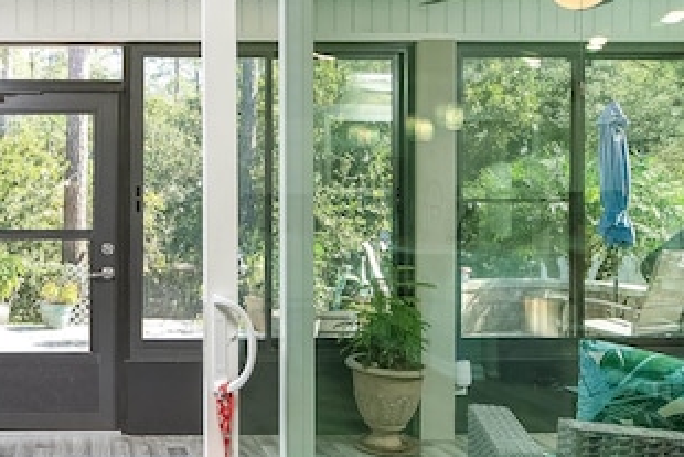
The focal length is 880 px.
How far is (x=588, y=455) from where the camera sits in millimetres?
1669

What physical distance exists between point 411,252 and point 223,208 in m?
0.35

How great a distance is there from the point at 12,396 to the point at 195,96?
2156 mm

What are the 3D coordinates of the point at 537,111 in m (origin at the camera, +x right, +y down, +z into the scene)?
(0.35, -0.21, 1.67)

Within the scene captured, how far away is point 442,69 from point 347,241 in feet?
1.16

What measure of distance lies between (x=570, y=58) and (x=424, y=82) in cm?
27

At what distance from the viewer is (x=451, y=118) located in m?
1.64

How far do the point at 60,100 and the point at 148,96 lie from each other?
538 millimetres

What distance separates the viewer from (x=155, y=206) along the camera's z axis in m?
5.30

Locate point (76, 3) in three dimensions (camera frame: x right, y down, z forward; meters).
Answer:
(-1.60, -1.35, 5.20)

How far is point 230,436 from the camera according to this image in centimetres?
158

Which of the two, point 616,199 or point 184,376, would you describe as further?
point 184,376

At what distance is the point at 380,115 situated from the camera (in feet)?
5.29

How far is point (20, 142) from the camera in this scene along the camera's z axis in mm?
5199

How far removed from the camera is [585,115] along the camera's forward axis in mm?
1684

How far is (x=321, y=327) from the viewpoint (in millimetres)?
1607

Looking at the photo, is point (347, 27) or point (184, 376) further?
point (184, 376)

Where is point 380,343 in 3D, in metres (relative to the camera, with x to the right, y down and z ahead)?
(0.07, 0.21, 1.63)

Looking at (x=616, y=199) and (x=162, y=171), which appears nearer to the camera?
(x=616, y=199)

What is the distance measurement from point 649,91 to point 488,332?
0.53m

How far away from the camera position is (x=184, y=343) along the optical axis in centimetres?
533
